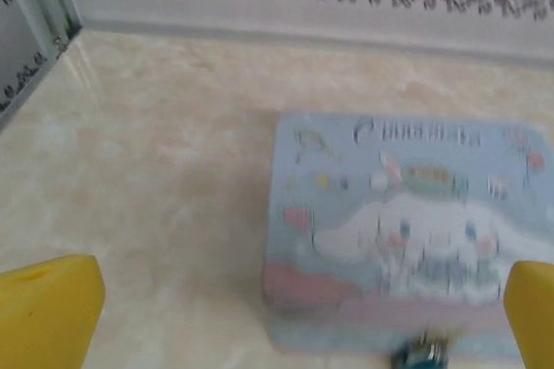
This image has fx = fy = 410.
> What's the planar correction from the current tool axis to the padlock at column 424, row 357?
A. 6.6 cm right, 13.7 cm down
B. 6.6 cm left, 13.7 cm down
C. 6.6 cm left, 13.7 cm up
D. 6.6 cm right, 13.7 cm up
A. 6.6 cm right, 13.7 cm down
> distance from camera to the tin at column 422, row 231?
A. 21.0 cm
B. 11.2 cm
A. 21.0 cm
> how far away is the padlock at column 424, row 357 from the camera in this shot
A. 36.0 cm
B. 22.1 cm
B. 22.1 cm
> If I wanted my jaws lined up with the tin at column 422, row 231, how far would I slide sideways?
A. 6.1 cm left
B. 6.1 cm right
B. 6.1 cm right
